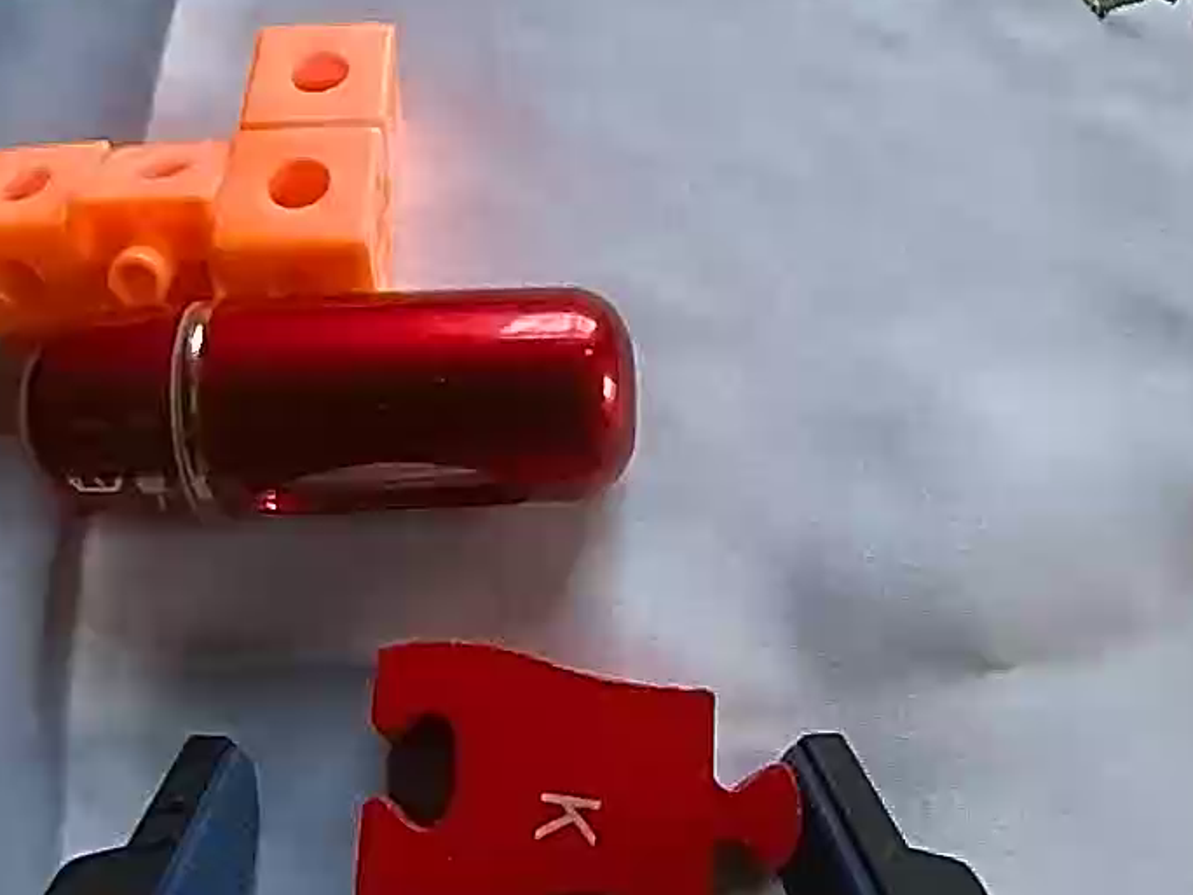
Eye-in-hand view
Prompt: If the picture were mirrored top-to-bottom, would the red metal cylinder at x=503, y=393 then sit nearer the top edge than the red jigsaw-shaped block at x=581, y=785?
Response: No

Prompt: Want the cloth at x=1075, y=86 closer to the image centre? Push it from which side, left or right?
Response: Right

